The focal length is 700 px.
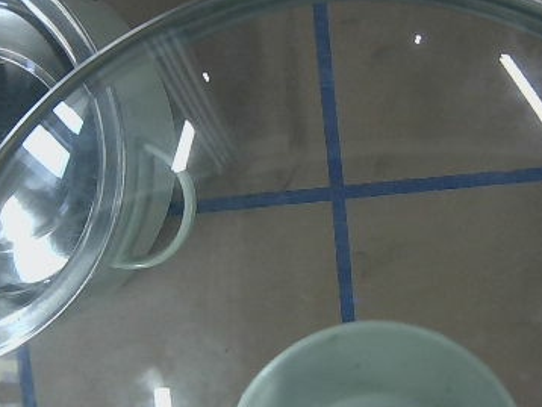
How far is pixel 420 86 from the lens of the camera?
0.463m

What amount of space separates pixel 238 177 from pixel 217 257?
0.059 meters

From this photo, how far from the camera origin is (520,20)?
0.625 feet

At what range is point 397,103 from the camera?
1.547 feet

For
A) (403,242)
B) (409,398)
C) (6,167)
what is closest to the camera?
(409,398)

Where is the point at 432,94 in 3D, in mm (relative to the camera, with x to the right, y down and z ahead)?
(108, -73, 463)

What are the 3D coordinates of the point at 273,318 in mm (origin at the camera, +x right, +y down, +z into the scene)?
(2, 83, 503)

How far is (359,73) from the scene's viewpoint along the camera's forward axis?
0.473 meters

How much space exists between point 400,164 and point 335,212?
5.7 cm

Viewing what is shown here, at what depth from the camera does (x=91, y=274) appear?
1.257 feet

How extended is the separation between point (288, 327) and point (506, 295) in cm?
15.8

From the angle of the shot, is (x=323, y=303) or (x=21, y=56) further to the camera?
(x=323, y=303)

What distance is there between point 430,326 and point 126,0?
0.313m

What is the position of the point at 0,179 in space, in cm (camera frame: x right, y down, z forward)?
(-7.8, -0.7, 21.1)

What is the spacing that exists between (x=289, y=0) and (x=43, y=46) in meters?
0.299

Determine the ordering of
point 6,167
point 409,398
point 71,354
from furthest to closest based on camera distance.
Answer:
point 71,354 > point 6,167 > point 409,398

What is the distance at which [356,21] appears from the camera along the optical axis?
0.463 m

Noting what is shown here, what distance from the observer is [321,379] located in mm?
157

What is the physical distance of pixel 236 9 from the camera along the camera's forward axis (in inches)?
7.91

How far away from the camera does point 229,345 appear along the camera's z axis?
19.03 inches

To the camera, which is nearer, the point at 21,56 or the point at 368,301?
the point at 21,56

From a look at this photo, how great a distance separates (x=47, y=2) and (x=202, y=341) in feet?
0.762

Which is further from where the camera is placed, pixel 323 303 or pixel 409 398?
pixel 323 303
